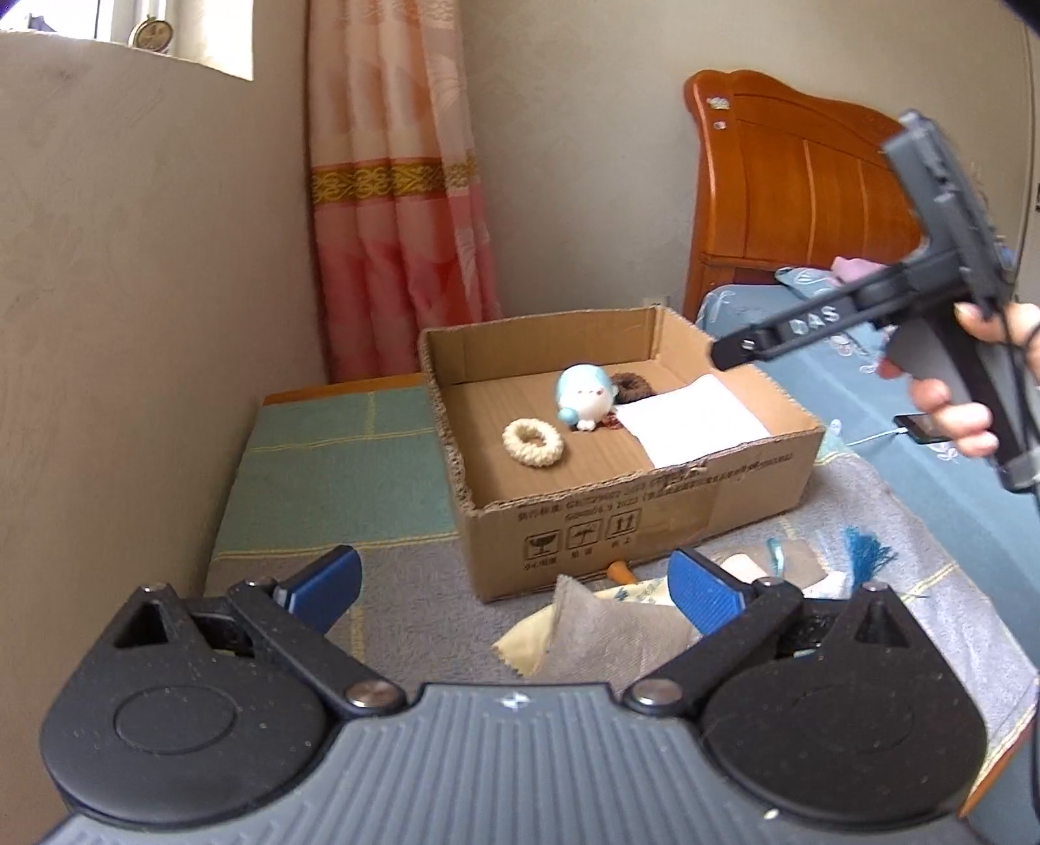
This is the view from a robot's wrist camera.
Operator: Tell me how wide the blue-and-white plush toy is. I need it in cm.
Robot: 4.6
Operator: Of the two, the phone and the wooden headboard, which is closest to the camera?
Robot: phone
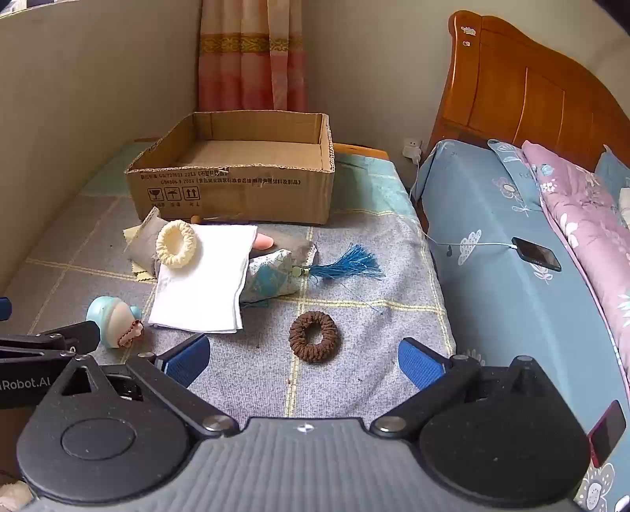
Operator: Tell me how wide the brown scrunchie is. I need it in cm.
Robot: 4.1
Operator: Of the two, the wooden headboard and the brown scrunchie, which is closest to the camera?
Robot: brown scrunchie
